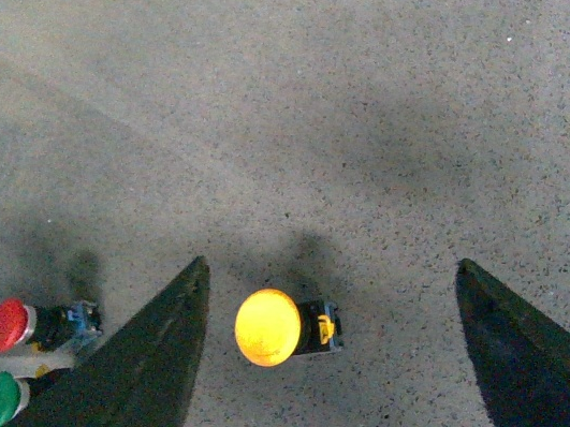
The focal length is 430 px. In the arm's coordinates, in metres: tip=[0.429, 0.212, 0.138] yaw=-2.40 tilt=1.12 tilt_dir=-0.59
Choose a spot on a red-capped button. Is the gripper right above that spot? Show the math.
Red-capped button: at (8, 325)
Where the gripper would land: (445, 363)
Error right in the picture ≈ -0.309 m
Error up in the picture ≈ 0.034 m
Picture right, in the arm's axes = (cos(yaw), sin(yaw)) = (cos(-2.40), sin(-2.40)) = (-0.737, -0.675)
Picture up, in the arm's axes = (-sin(yaw), cos(yaw)) = (0.675, -0.737)
Move = error right × picture right + error up × picture up = -0.309 × (-0.737, -0.675) + 0.034 × (0.675, -0.737) = (0.251, 0.184) m
Goal = tip + move = (0.429, 0.212) + (0.251, 0.184) = (0.680, 0.396) m
Length of the move = √(0.251² + 0.184²) = 0.311 m
Lined up (within 0.02 m)? 0.311 ≥ 0.02, so no
